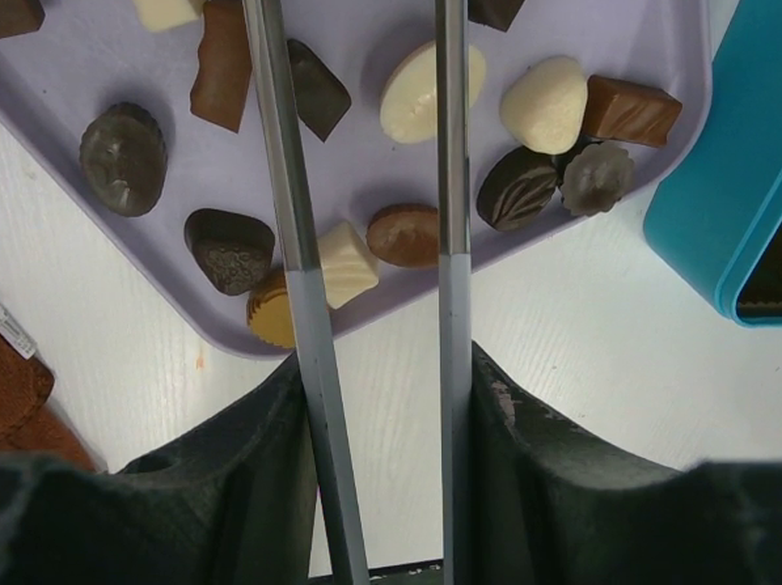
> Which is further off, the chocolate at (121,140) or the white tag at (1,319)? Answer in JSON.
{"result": "white tag"}
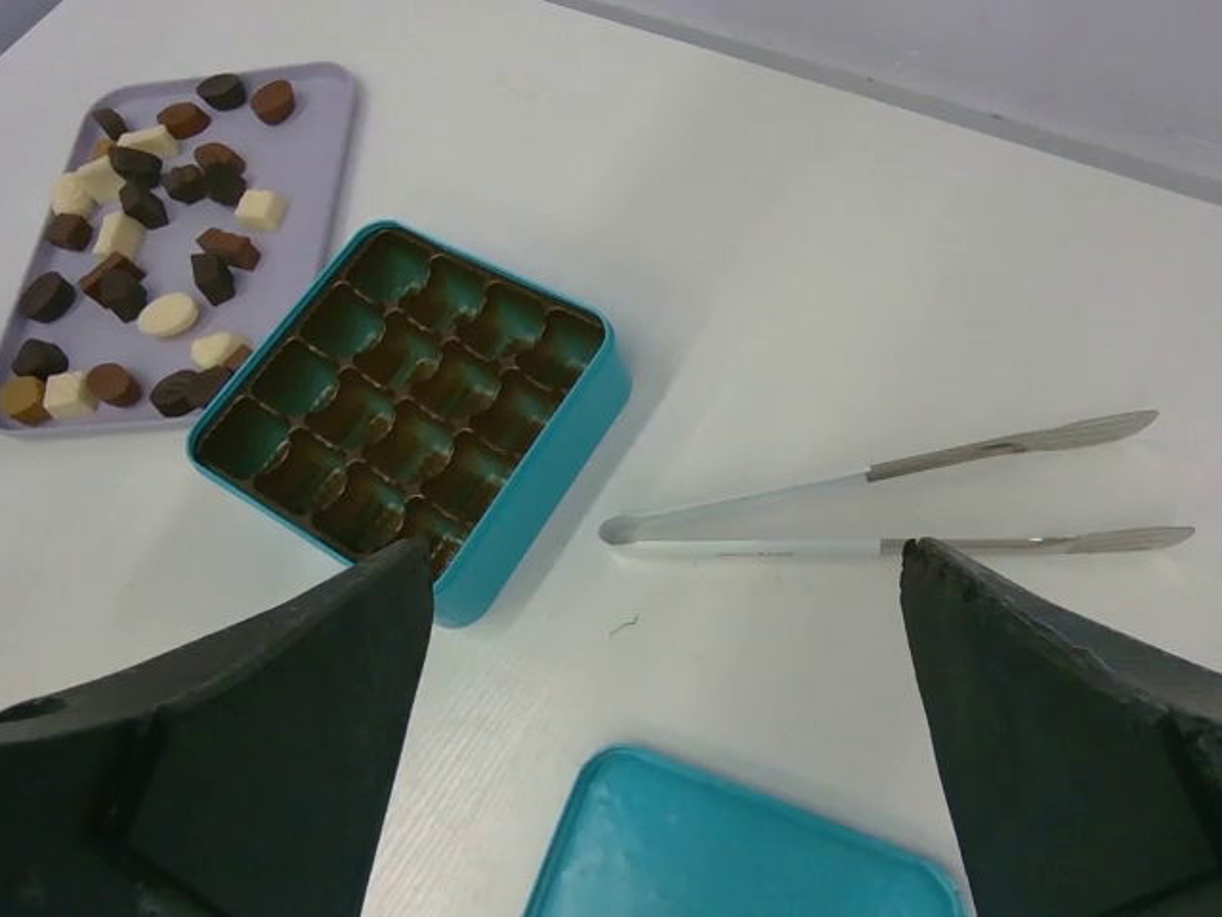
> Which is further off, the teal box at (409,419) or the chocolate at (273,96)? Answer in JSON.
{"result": "chocolate"}
